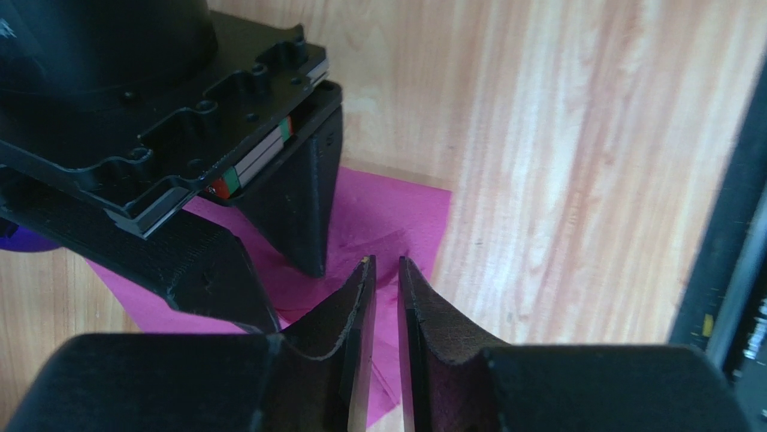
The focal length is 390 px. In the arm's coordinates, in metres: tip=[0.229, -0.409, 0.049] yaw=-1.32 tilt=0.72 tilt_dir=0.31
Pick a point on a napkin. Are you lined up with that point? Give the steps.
Napkin: pixel (387, 216)
Going straight down, the gripper lands at: (390, 249)
Error right in the picture ≈ -0.002 m
Error up in the picture ≈ 0.016 m
Picture right, in the arm's axes = (cos(yaw), sin(yaw)) = (cos(-1.32), sin(-1.32)) = (0.248, -0.969)
Picture up, in the arm's axes = (-sin(yaw), cos(yaw)) = (0.969, 0.248)
Move = error right × picture right + error up × picture up = -0.002 × (0.248, -0.969) + 0.016 × (0.969, 0.248) = (0.015, 0.006) m
Target = tip + move = (0.229, -0.409) + (0.015, 0.006) = (0.244, -0.403) m
Distance to move = √(0.015² + 0.006²) = 0.016 m
Lined up (within 0.02 m)? 0.016 < 0.02, so yes
